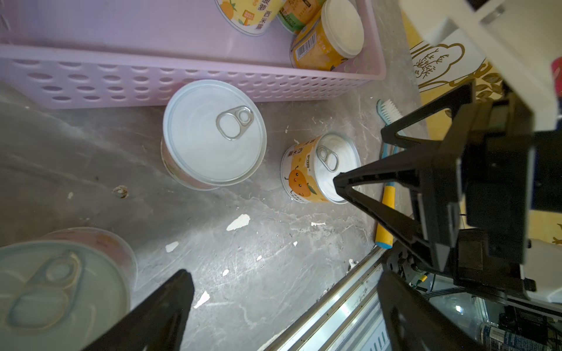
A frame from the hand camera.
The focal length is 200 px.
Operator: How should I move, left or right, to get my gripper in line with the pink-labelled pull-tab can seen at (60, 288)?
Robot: left
